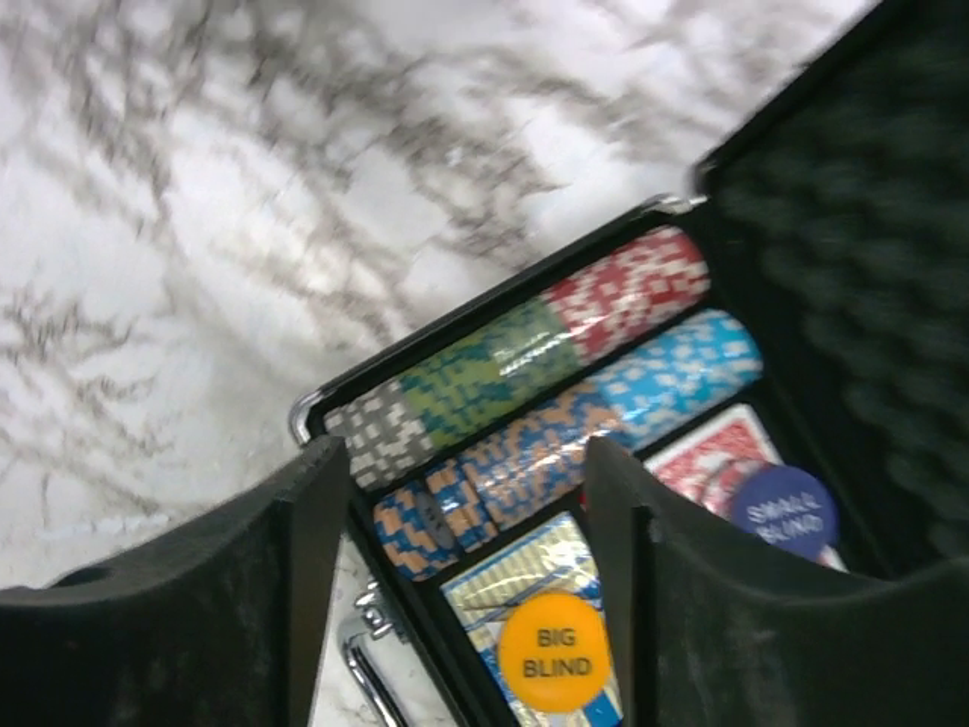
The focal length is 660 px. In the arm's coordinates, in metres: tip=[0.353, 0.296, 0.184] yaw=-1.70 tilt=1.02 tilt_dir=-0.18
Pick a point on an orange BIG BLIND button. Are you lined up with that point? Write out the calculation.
Orange BIG BLIND button: pixel (553, 644)
Spot straight below the gripper: (459, 456)
Offset right in the image ≈ 0.038 m
Offset up in the image ≈ -0.079 m
Image right, in the arm's axes = (cos(yaw), sin(yaw)) = (cos(-1.70), sin(-1.70)) = (-0.129, -0.992)
Image up, in the arm's axes = (-sin(yaw), cos(yaw)) = (0.992, -0.129)
Move = offset right * image right + offset up * image up = 0.038 * (-0.129, -0.992) + (-0.079) * (0.992, -0.129) = (-0.083, -0.028) m
Target = tip + move = (0.353, 0.296) + (-0.083, -0.028) = (0.270, 0.268) m
Distance to move = sqrt((-0.083)^2 + (-0.028)^2) = 0.088 m
Lined up (within 0.02 m)? 0.088 >= 0.02, so no
